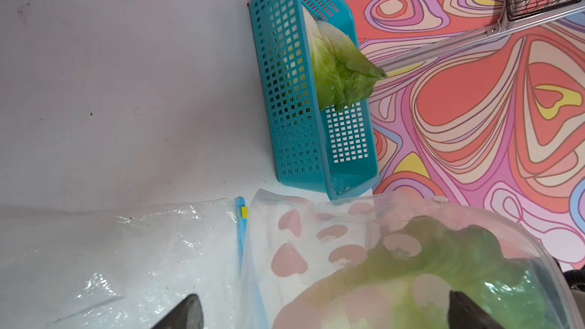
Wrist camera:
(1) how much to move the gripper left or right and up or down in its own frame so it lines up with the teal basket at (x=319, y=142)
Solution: The sideways and vertical offset from the gripper's axis to the teal basket at (x=319, y=142) is 0.3 inches left and 1.9 inches down.
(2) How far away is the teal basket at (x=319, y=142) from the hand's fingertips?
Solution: The fingertips are 10.2 inches from the teal basket at (x=319, y=142).
